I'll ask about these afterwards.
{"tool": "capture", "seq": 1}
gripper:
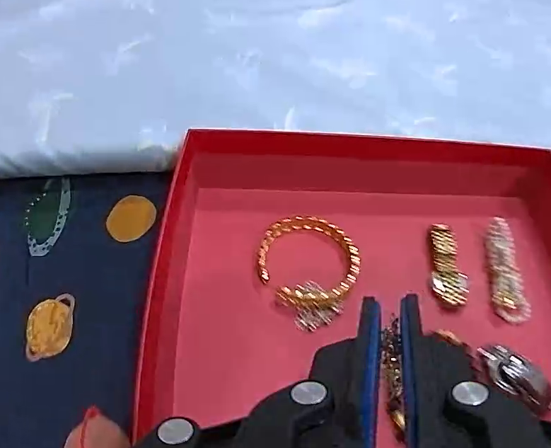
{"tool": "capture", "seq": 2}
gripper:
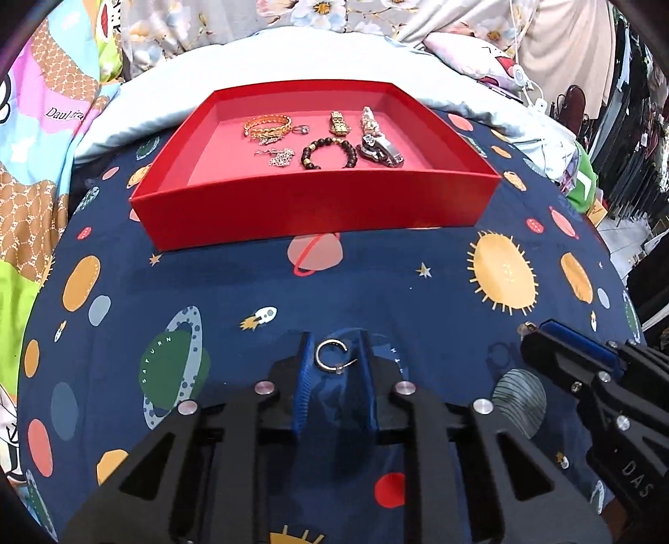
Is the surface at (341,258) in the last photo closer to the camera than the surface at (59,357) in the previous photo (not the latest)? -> yes
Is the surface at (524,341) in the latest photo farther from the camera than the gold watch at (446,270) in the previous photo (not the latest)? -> no
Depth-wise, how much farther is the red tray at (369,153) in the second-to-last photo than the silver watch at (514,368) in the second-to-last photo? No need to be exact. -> 66 mm
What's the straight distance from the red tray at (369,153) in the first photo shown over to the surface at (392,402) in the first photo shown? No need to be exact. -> 145 mm
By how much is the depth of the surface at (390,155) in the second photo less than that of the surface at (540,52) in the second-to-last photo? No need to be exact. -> 160 mm
